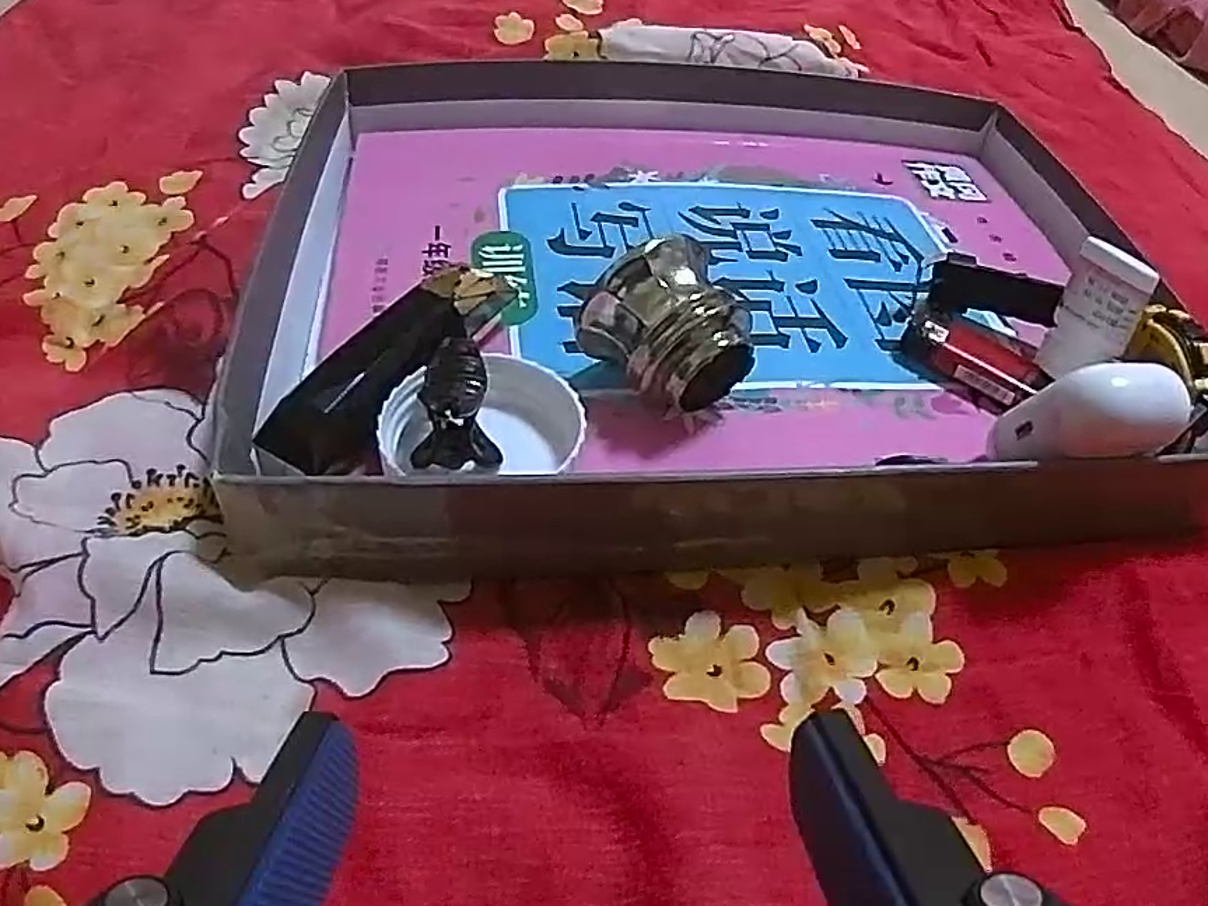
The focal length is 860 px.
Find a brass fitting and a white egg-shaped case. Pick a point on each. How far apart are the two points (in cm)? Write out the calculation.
Brass fitting: at (661, 339), depth ≈ 20.9 cm
White egg-shaped case: at (1099, 409), depth ≈ 17.9 cm
Difference across the image ≈ 10.7 cm
Depth difference = 20.9 − 17.9 = 3.0 cm
Distance = √(difference across the image² + depth difference²) = √(10.7² + 3.0²) = 11.1 cm
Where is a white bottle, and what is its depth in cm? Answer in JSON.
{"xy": [1092, 300], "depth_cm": 22.4}
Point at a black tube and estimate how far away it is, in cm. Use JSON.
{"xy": [378, 360], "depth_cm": 21.0}
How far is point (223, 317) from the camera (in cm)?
25.1
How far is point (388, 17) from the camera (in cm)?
39.5
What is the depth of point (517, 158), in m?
0.320
